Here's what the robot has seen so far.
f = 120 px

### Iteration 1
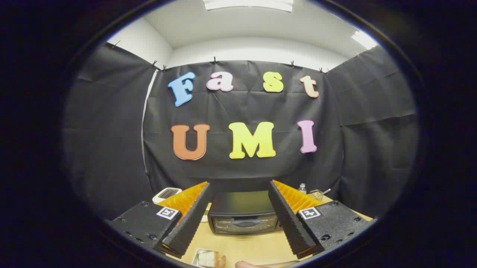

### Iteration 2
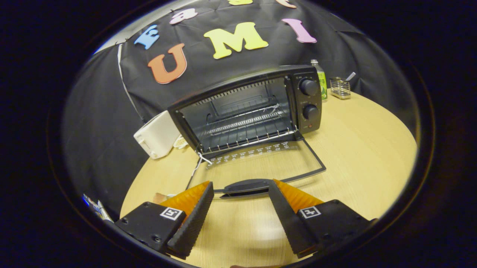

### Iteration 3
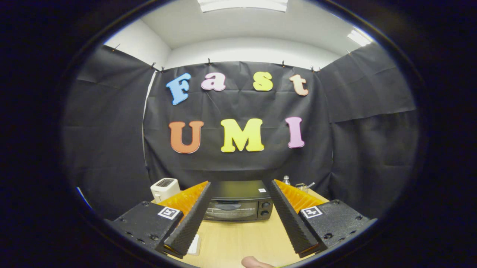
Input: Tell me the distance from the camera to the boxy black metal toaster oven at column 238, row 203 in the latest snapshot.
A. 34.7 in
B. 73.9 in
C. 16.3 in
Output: C
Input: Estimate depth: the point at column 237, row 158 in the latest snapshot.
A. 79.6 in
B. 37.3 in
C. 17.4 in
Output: B
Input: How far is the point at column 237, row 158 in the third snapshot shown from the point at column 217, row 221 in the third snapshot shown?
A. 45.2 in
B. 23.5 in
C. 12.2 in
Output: B
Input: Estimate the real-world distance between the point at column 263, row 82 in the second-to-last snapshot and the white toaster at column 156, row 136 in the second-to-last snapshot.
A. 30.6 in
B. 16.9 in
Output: B
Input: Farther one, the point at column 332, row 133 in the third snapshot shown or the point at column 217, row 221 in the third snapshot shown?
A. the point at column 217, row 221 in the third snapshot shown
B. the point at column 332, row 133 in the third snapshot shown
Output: B
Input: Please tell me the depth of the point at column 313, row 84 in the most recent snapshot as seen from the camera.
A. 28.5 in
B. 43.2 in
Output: B
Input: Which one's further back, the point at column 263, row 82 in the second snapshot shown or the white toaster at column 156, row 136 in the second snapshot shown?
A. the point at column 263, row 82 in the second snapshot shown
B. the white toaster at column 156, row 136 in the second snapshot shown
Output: B
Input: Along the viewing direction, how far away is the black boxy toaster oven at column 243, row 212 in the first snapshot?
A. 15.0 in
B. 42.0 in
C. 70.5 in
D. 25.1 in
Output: A
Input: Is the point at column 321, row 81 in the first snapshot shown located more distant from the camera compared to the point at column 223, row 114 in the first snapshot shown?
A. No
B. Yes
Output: B
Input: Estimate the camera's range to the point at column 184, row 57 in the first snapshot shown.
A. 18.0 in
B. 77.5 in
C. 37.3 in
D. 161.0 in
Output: C
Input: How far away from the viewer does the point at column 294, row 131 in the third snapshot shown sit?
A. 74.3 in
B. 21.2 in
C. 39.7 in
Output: C
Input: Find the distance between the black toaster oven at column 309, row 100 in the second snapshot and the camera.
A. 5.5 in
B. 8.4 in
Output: B
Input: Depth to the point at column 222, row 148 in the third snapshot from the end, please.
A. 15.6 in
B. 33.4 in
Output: B
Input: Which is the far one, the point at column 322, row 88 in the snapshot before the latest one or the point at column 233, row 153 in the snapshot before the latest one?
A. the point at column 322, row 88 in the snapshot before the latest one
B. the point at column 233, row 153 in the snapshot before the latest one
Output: A
